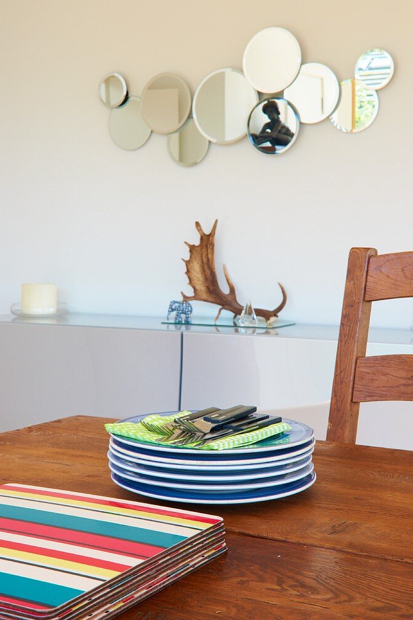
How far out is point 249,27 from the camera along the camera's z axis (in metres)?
2.79

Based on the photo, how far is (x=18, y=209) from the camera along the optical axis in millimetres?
3244

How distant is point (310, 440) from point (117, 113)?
2486 millimetres

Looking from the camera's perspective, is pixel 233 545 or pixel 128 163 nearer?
pixel 233 545

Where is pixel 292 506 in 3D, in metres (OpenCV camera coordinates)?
(0.09, 0.21, 0.75)

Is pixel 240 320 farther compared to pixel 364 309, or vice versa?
pixel 240 320

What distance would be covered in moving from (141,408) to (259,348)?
0.47 metres

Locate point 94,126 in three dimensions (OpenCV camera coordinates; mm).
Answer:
(-487, -800, 3089)

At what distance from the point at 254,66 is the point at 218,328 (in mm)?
1056

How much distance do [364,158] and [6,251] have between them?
1.66 m

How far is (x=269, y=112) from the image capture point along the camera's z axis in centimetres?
275

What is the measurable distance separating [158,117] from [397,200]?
1.04 m

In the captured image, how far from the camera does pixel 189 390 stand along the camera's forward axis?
241cm

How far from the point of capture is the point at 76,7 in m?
3.09

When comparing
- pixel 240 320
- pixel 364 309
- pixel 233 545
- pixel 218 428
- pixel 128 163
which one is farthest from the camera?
pixel 128 163

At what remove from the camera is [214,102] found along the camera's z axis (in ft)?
9.32

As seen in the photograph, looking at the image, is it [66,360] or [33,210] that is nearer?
[66,360]

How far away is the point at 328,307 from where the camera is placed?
2.71 metres

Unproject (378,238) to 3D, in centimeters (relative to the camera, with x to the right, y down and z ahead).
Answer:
(64, -27, 263)

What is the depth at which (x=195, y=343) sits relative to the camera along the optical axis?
7.85 feet

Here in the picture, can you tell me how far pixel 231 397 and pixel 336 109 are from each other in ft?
3.81

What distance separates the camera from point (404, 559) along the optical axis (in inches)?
24.1

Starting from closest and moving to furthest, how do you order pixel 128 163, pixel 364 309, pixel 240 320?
pixel 364 309
pixel 240 320
pixel 128 163
